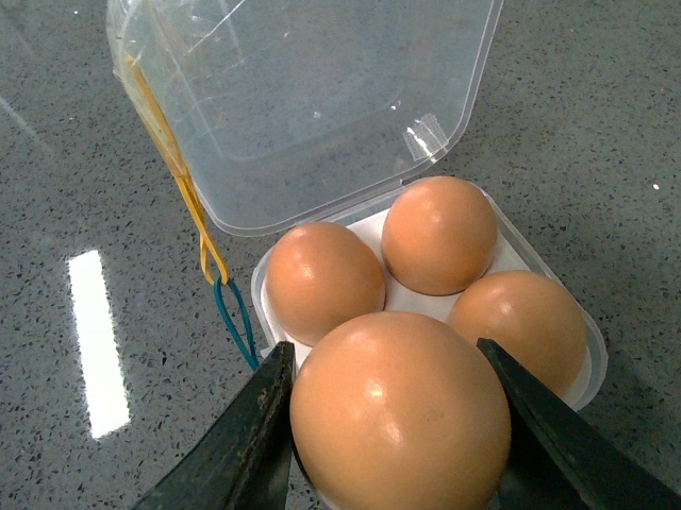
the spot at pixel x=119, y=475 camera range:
16 centimeters.
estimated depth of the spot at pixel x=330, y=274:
13 centimeters.
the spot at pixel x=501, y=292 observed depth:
13 centimeters.
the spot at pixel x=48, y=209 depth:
24 centimeters.
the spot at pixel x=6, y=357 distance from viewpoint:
19 centimeters.
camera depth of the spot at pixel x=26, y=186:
25 centimeters.
